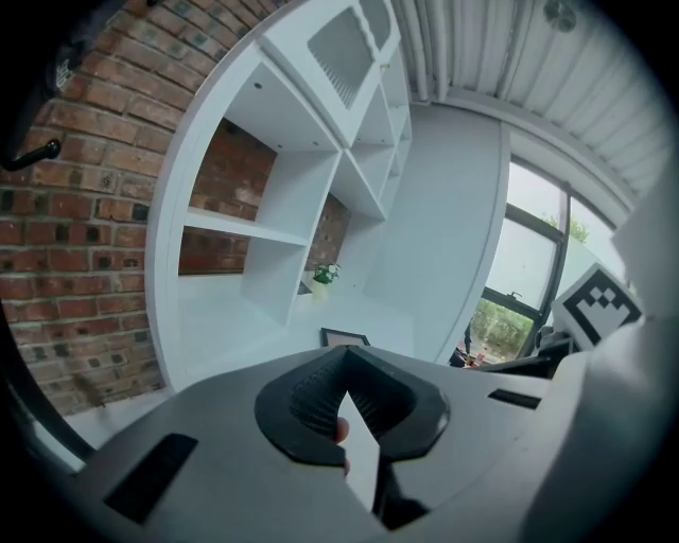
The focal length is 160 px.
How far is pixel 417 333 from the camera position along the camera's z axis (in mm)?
1149

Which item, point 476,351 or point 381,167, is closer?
point 381,167

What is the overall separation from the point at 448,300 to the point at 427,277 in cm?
24.6

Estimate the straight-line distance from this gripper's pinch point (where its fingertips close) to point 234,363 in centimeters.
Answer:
27.8

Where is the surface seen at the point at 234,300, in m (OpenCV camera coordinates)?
(-0.324, 0.090, 0.423)

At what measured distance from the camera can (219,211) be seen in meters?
0.40

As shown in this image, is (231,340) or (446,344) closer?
(231,340)

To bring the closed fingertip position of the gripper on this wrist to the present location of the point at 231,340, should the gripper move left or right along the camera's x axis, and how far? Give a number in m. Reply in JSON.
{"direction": "left", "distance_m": 0.246}

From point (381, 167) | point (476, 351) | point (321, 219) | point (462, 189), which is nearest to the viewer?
point (381, 167)

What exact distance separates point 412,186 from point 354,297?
97.2 cm

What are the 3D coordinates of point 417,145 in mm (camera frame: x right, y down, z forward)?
(630, -1063, 1078)

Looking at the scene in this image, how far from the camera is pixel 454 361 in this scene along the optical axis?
1.07 meters

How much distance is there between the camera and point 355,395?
0.299ft

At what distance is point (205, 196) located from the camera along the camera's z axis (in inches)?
13.48

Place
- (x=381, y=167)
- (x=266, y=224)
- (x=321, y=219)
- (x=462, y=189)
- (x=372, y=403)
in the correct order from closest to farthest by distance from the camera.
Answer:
(x=372, y=403), (x=266, y=224), (x=381, y=167), (x=321, y=219), (x=462, y=189)

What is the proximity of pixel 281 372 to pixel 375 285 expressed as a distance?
118.9 centimetres

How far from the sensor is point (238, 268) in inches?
20.78

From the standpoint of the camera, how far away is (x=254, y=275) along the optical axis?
0.45 metres

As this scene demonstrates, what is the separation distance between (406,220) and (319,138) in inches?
39.80

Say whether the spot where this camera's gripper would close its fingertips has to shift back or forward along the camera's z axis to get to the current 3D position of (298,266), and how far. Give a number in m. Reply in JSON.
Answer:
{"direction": "forward", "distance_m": 0.266}

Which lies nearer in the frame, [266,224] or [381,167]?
[266,224]

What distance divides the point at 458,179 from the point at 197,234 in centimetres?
159.7

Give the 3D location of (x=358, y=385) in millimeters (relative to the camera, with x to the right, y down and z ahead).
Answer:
(10, 74, 90)

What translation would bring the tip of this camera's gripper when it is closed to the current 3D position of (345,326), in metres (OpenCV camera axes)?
(0.000, 0.145, 0.444)

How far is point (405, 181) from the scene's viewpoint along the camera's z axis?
1.13 metres

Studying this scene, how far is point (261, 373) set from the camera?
0.219 feet

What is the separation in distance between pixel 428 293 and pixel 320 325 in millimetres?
937
